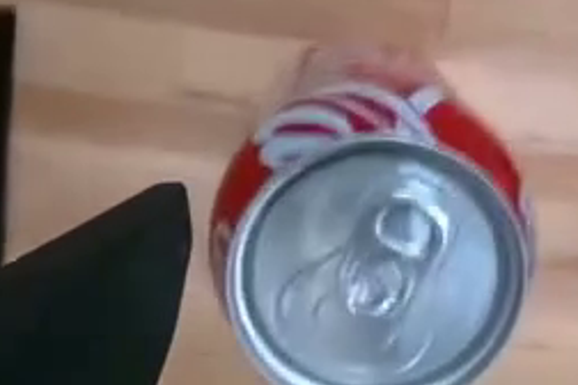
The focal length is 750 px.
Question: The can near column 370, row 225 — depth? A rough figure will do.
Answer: Its depth is about 6 in.

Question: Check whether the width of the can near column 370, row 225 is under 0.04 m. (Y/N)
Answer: N

